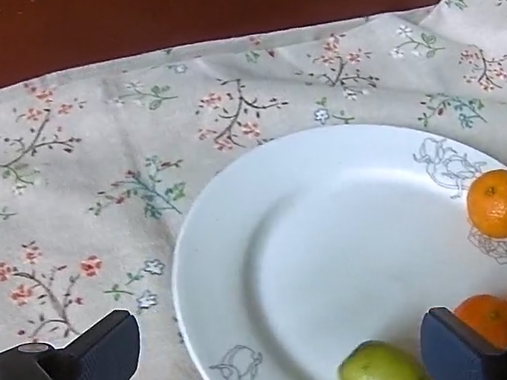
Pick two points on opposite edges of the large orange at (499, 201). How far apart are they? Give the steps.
Actual size ≈ 3.4 cm
Opposite edges: (499, 169), (499, 238)
Size in the image = 238 - 169 = 69 px
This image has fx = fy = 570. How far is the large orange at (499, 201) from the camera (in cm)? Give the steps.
Distance from the camera = focal length * actual size / size in the image = 570 * 3.4 / 69 = 28.1 cm
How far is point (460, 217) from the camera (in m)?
0.288
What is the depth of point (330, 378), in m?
0.216
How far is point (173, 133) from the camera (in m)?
0.320
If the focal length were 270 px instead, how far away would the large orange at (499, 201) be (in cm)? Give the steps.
Distance from the camera = focal length * actual size / size in the image = 270 * 3.4 / 69 = 13.3 cm
